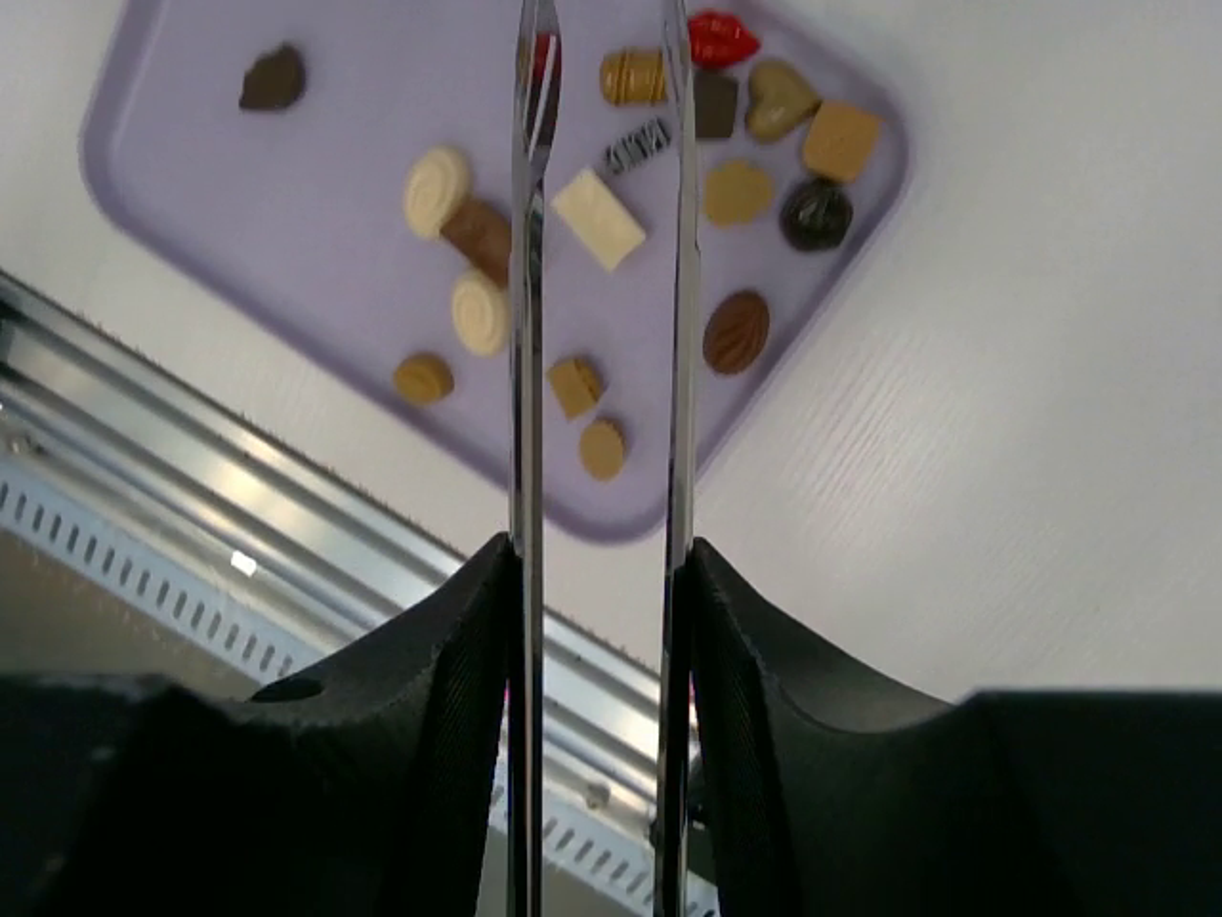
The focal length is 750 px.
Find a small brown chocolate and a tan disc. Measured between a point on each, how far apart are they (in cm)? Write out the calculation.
Small brown chocolate: pixel (736, 333), depth ≈ 29.6 cm
Tan disc: pixel (440, 182), depth ≈ 30.1 cm
Gap in the image plane ≈ 13.4 cm
Depth gap = 30.1 - 29.6 = 0.5 cm
Total distance = √(gap in the image plane² + depth gap²) = √(13.4² + 0.5²) = 13.4 cm
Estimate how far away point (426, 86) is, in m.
0.302
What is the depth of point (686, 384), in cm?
31.5
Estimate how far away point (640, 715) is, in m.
0.371
